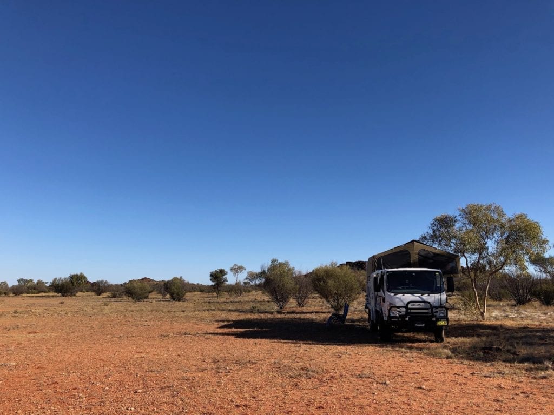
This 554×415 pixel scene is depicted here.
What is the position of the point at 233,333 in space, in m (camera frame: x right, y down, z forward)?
(-1.90, 5.48, 17.25)

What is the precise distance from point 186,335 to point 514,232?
1484 centimetres

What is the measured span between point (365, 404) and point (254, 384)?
225 cm

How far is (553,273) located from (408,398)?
3109cm

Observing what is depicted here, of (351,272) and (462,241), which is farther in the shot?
(351,272)

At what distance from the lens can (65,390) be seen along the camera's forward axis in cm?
718

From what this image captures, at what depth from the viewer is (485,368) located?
8.87 meters

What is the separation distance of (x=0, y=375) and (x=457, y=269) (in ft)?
51.5

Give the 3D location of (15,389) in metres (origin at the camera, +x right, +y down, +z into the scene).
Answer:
(-4.90, 3.42, 7.43)

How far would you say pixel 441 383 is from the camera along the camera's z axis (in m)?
7.35

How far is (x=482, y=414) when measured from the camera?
558 cm

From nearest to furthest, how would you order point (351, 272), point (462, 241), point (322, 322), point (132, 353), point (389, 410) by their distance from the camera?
point (389, 410)
point (132, 353)
point (462, 241)
point (322, 322)
point (351, 272)

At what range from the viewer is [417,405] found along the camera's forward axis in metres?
5.98

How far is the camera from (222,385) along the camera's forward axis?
24.2 feet

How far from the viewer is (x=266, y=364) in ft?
30.9

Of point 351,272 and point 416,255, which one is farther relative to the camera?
point 351,272

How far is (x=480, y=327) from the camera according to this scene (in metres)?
17.2

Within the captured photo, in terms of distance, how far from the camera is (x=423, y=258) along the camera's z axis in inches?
639

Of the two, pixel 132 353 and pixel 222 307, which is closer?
pixel 132 353

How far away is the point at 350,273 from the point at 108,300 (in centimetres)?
3490

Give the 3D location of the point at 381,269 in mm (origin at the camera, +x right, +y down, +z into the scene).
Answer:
(4163, 2463, 15742)

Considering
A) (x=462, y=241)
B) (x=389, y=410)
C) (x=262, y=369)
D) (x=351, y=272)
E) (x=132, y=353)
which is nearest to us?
(x=389, y=410)

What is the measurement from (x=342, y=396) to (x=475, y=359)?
5.46m
